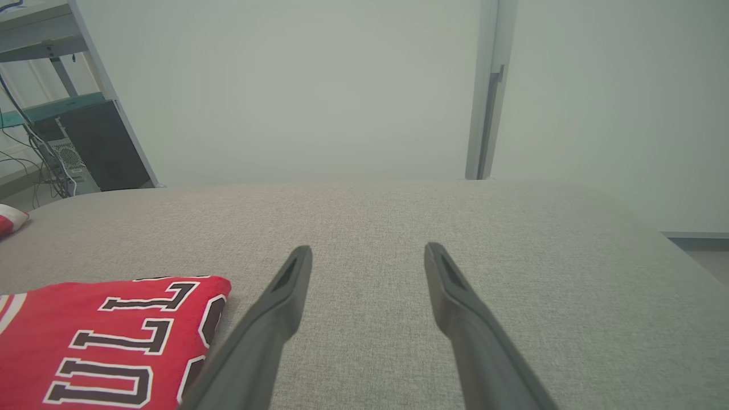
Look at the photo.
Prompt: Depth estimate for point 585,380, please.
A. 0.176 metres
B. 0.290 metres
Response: A

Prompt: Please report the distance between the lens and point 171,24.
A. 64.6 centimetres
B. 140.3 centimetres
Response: A

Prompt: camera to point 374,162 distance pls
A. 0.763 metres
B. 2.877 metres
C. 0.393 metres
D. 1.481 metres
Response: A

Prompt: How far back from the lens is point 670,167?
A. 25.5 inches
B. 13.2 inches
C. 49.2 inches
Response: A

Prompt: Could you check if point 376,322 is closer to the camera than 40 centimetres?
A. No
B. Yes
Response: B

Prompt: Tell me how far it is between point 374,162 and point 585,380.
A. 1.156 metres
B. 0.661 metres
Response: B

